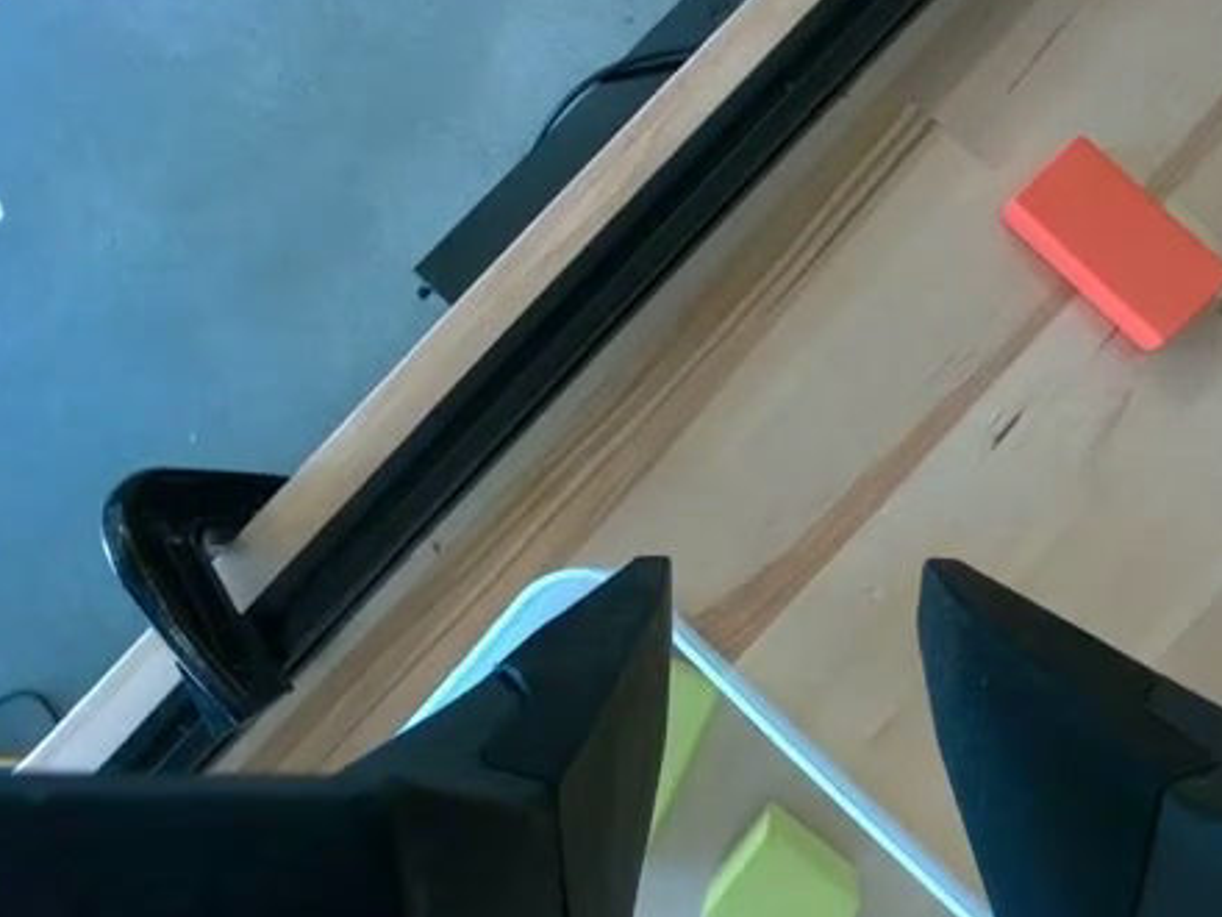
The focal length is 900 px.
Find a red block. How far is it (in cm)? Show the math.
Location: (1117, 240)
Opposite edges: (1041, 169), (1195, 318)
Span in the image = √((1195 − 1041)² + (318 − 169)²) = 214 px
Physical span ≈ 6.1 cm
Depth = focal length × physical span / span in the image = 900 × 6.1 / 214 = 25.7 cm
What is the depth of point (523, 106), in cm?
120.9
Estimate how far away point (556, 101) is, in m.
1.205
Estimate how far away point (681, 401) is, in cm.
27.9
